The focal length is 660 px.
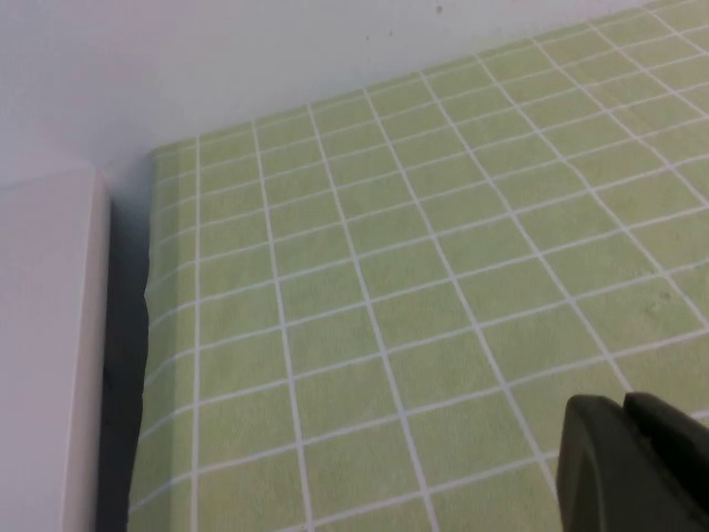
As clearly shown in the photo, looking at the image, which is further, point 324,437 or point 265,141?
point 265,141

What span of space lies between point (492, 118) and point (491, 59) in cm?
9.6

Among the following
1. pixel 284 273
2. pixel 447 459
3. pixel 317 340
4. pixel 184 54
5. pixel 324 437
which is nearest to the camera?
pixel 447 459

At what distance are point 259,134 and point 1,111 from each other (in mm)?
200

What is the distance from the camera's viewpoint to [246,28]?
1.722ft

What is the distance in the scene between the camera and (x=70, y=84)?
521 mm

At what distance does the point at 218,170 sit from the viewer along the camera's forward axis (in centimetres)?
51.7

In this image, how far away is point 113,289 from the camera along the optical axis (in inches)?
25.45

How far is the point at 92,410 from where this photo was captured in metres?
0.378

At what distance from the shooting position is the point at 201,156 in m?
0.539

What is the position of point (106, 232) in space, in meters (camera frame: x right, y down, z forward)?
(-0.196, -0.029, 0.527)

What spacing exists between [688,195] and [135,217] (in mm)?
446

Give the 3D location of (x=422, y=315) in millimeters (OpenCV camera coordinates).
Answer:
(35, 25, 350)

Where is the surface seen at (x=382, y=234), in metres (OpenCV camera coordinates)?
(0.017, -0.021, 0.411)

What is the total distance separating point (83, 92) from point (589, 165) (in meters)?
0.385

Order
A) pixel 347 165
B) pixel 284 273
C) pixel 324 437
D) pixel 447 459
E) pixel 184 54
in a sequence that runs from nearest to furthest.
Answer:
pixel 447 459, pixel 324 437, pixel 284 273, pixel 347 165, pixel 184 54

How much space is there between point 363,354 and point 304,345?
35mm

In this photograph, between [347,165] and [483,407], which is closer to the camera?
[483,407]

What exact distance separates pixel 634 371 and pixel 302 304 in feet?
0.577

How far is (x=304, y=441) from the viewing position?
30.6 cm

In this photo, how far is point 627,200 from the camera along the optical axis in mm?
384

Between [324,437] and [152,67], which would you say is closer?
[324,437]

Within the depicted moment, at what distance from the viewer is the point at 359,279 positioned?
0.384m
